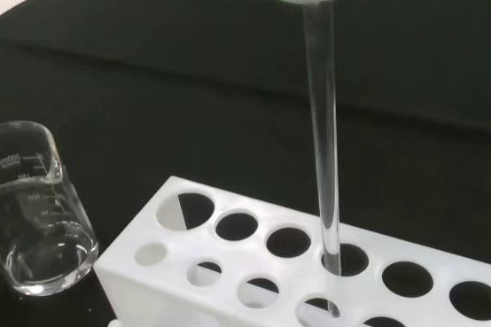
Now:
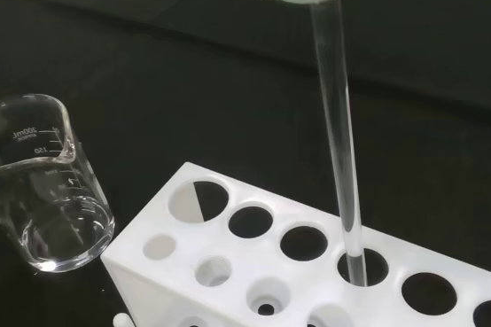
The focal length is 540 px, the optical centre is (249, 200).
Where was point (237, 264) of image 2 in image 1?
[226, 264]
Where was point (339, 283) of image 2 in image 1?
[323, 275]
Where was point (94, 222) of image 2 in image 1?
[77, 247]
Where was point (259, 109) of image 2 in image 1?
[233, 134]
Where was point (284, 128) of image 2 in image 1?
[259, 150]
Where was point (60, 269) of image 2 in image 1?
[45, 292]
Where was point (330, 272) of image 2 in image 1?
[314, 266]
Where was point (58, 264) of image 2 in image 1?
[43, 287]
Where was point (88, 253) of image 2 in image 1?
[72, 275]
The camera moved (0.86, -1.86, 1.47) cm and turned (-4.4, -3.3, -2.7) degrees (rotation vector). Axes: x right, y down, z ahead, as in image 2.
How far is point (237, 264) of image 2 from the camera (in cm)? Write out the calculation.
Match in image 1: (226, 264)
Lens distortion: small
With the camera's turn undone = (226, 264) rotated by (4.4, 3.3, 2.7) degrees = (255, 222)
Shift in y = 222 - 264 = -42 px
Pixels from centre = 222 - 200 = 22 px
Depth = (focal length * move down - pixels from centre * move ahead) / shift = (540 * (-1.86) - 22 * 1.47) / (-42) = (-1004.4 - 32.34) / (-42) = -1036.74 / (-42) = 24.7 cm
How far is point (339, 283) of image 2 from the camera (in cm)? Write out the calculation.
Match in image 1: (323, 275)
Lens distortion: small
With the camera's turn undone = (323, 275) rotated by (4.4, 3.3, 2.7) degrees = (352, 238)
Shift in y = 238 - 283 = -45 px
Pixels from centre = 238 - 200 = 38 px
Depth = (focal length * move down - pixels from centre * move ahead) / shift = (540 * (-1.86) - 38 * 1.47) / (-45) = (-1004.4 - 55.86) / (-45) = -1060.26 / (-45) = 23.6 cm
